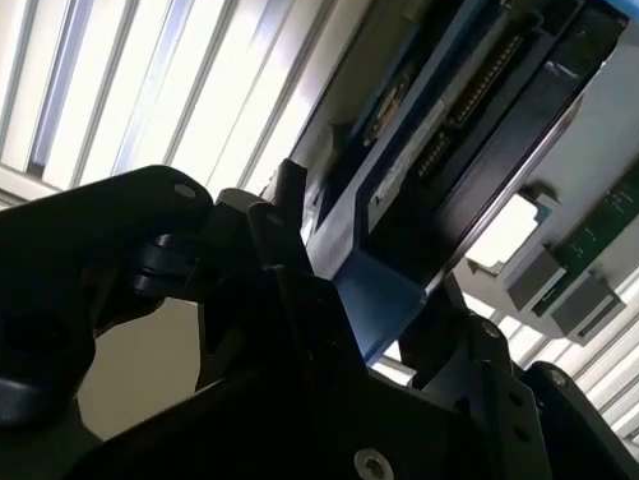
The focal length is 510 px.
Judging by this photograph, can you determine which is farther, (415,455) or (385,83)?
(385,83)

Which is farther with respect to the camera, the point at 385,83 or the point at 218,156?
the point at 218,156

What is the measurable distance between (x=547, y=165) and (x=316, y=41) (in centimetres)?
13.3

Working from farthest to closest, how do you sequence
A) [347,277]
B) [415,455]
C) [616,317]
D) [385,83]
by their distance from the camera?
[616,317] > [385,83] > [347,277] > [415,455]

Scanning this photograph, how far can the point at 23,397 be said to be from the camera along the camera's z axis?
62mm

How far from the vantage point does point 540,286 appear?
27.4cm

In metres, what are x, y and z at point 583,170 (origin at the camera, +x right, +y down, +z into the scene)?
(0.138, -0.036, 0.259)

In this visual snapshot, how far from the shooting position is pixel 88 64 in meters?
0.25

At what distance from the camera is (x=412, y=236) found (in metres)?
0.12

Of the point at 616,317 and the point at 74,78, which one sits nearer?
the point at 74,78

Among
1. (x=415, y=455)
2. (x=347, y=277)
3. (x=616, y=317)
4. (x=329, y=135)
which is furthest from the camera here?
(x=616, y=317)

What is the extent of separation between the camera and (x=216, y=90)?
0.827 ft

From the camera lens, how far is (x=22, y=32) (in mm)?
243

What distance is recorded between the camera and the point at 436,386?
110 mm

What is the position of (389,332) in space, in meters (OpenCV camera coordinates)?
(0.018, 0.023, 0.128)

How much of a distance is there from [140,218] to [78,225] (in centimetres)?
1.2

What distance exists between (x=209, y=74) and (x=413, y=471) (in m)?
0.22

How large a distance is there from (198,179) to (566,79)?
20.6 centimetres

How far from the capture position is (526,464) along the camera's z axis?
0.249ft

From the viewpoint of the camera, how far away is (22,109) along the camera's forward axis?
26.2 cm

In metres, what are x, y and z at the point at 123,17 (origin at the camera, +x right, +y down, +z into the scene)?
(-0.091, -0.104, 0.238)

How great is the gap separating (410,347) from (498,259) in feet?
0.54
